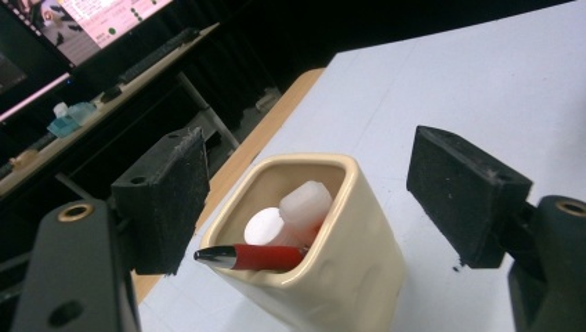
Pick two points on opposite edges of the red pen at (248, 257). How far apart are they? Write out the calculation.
Physical size ≈ 1.1 cm
Endpoints: (248, 270), (249, 245)
Size in the image = √((249 − 248)² + (270 − 245)²) = 25 px
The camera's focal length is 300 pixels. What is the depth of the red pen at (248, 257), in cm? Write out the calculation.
Depth = focal length × physical size / size in the image = 300 × 1.1 / 25 = 13.2 cm
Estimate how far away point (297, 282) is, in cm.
12.6
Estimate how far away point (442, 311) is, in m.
0.186
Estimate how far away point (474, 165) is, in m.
0.080
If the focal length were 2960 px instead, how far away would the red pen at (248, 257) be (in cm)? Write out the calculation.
Depth = focal length × physical size / size in the image = 2960 × 1.1 / 25 = 130.2 cm
